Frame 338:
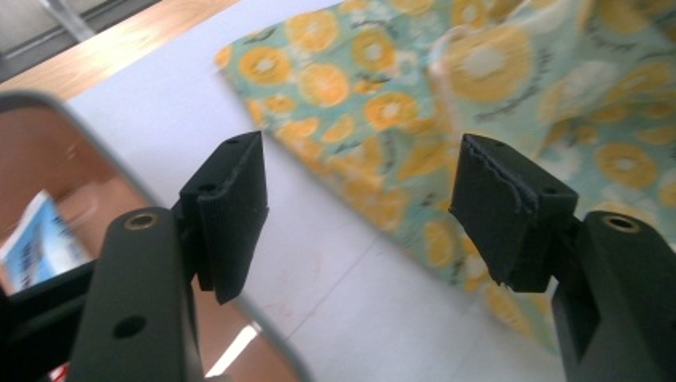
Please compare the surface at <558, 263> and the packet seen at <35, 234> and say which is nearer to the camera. Of the surface at <558, 263> and the packet seen at <35, 234>, the shallower in depth is the surface at <558, 263>.
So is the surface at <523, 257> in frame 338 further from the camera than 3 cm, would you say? yes
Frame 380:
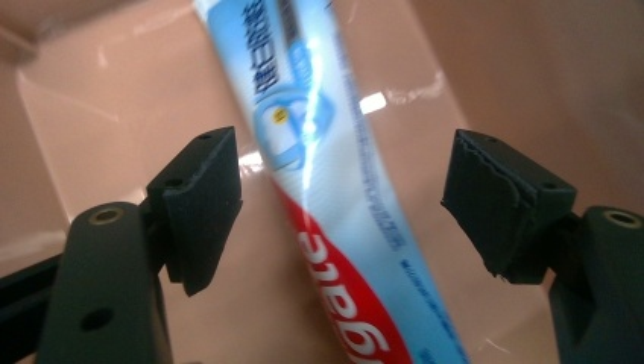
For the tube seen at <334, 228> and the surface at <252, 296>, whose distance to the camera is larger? Looking at the tube seen at <334, 228> and the surface at <252, 296>, the one further back is the surface at <252, 296>.
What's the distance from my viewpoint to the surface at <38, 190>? In camera coordinates, the surface at <38, 190> has a depth of 13.0 cm.
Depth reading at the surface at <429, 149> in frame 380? The surface at <429, 149> in frame 380 sits 14.3 cm from the camera.
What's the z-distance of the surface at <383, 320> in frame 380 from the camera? The camera is separated from the surface at <383, 320> in frame 380 by 10.5 cm.
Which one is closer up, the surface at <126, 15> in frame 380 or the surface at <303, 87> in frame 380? Comparing the surface at <126, 15> in frame 380 and the surface at <303, 87> in frame 380, the smaller distance from the camera belongs to the surface at <303, 87> in frame 380.
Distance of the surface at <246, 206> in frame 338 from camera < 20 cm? yes
